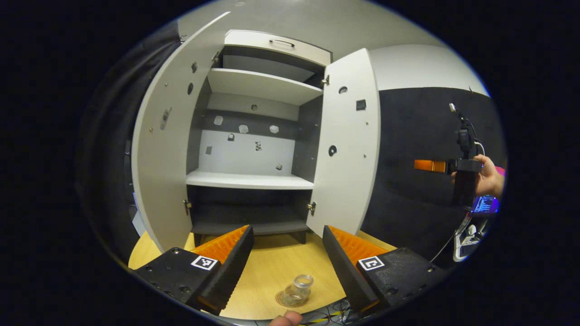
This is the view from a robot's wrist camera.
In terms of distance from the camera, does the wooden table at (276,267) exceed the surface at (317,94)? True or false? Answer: False
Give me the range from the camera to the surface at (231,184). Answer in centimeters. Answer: 41.4 centimeters
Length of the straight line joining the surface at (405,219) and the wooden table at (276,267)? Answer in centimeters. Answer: 121.1 centimeters
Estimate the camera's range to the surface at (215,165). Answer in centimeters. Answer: 64.1 centimeters
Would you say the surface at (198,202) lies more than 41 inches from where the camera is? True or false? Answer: False
